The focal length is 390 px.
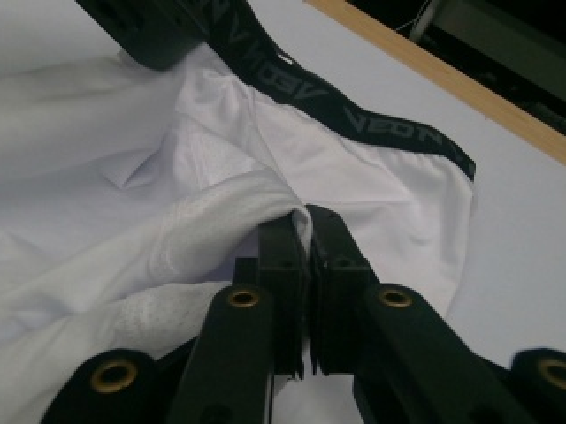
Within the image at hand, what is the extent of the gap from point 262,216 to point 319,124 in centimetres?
16.9

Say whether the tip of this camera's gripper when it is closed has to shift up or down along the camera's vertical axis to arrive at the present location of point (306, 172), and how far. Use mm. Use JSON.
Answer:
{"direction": "up", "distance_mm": 31}

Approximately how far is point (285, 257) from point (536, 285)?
8.87 inches

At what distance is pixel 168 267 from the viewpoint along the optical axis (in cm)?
11.1

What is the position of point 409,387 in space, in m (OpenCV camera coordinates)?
(0.017, 0.024, 0.053)

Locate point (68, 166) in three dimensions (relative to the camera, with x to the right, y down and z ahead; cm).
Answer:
(-10.2, -2.2, 17.8)

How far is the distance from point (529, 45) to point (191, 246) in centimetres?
174.3

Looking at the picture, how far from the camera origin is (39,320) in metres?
0.125

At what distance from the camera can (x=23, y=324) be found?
12.4cm

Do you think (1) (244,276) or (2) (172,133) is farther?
(2) (172,133)

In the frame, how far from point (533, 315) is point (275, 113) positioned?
7.62 inches

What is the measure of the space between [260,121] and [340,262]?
18.0 cm

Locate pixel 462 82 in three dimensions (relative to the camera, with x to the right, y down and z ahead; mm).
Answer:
(189, -137, 413)

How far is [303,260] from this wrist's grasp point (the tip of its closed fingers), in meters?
0.030

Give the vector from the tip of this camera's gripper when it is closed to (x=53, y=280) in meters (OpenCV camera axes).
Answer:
(-0.079, 0.016, 0.011)

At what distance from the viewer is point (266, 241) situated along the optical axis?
8.8cm

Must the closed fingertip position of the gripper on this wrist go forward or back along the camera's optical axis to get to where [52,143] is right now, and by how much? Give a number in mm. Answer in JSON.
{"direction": "forward", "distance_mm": 52}

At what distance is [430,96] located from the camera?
33.6 cm

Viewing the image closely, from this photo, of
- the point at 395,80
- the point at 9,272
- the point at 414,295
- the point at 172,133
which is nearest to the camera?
the point at 414,295

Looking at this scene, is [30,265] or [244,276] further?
[30,265]

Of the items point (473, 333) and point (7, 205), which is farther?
point (473, 333)

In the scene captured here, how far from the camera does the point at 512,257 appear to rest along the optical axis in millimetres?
249

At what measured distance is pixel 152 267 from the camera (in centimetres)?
11.2

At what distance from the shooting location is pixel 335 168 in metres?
0.245

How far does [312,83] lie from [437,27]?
1539mm

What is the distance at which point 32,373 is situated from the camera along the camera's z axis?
0.326 feet

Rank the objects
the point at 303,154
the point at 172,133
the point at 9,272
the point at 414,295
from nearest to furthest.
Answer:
the point at 414,295 → the point at 9,272 → the point at 172,133 → the point at 303,154
